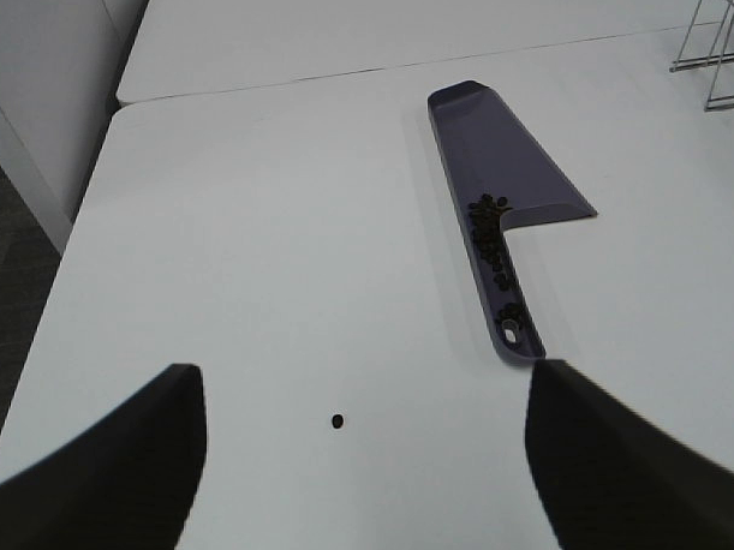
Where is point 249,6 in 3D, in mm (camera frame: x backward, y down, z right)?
(-772, -355, -156)

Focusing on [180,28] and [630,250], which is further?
[180,28]

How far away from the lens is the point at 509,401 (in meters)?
0.41

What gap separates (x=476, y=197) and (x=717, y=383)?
227 mm

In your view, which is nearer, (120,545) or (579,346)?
(120,545)

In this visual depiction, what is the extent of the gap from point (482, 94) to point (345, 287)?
0.27m

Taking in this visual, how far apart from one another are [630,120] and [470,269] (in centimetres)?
24.1

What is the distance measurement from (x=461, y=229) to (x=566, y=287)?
96 millimetres

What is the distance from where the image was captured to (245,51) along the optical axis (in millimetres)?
706

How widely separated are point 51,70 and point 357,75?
307 mm

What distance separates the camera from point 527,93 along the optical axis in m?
0.61

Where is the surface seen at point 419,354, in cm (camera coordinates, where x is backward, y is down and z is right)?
(-43.2, 5.8, 3.8)

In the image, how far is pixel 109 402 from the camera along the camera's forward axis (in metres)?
0.43

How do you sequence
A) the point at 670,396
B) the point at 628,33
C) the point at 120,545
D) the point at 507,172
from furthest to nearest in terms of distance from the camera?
the point at 628,33, the point at 507,172, the point at 670,396, the point at 120,545

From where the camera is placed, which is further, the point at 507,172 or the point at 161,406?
the point at 507,172

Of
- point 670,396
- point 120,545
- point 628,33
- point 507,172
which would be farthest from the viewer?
point 628,33

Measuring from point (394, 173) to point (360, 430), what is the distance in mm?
251

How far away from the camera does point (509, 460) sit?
38.1 cm

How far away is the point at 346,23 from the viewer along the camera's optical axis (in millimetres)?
724

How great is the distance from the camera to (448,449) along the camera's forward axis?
388 mm

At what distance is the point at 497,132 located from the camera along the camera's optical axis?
56.8 centimetres

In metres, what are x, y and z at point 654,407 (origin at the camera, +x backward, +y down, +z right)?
(-0.393, 0.086, 0.186)

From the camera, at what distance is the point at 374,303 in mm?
464
